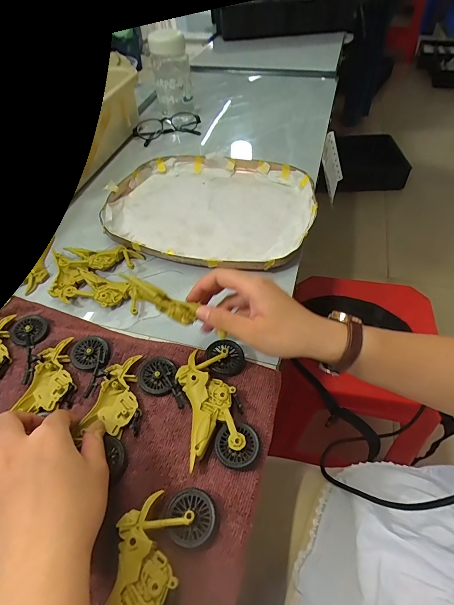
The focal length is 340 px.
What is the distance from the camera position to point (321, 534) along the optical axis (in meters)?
0.368

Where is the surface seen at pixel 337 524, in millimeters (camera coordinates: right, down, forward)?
(122, 245, 371)

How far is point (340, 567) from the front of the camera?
0.352m

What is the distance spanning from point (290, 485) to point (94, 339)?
12.80 inches

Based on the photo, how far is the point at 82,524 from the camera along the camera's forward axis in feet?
0.640

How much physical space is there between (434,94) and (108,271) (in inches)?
105.99

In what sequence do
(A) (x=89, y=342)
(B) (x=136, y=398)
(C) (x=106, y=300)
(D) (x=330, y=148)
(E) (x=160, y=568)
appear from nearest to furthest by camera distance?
1. (E) (x=160, y=568)
2. (B) (x=136, y=398)
3. (A) (x=89, y=342)
4. (C) (x=106, y=300)
5. (D) (x=330, y=148)

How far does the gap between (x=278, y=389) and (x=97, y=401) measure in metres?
0.167

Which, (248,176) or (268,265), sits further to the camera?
(248,176)

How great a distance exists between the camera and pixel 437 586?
0.289 meters

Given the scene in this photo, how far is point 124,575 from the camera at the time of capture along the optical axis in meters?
0.223

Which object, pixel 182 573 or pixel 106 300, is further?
pixel 106 300

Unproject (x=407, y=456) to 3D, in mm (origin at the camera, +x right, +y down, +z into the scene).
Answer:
(452, 387, 847)

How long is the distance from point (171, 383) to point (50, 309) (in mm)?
188

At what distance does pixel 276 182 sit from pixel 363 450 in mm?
467

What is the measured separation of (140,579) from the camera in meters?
0.222

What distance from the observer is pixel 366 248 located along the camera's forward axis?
1697 millimetres

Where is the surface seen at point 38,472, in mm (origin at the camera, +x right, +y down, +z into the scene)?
(-115, 104, 206)

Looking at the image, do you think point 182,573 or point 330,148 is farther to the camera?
point 330,148

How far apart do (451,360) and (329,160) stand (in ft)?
1.673

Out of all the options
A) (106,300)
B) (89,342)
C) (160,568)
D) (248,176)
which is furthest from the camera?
(248,176)

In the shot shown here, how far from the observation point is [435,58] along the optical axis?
2008mm

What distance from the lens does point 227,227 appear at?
18.42 inches
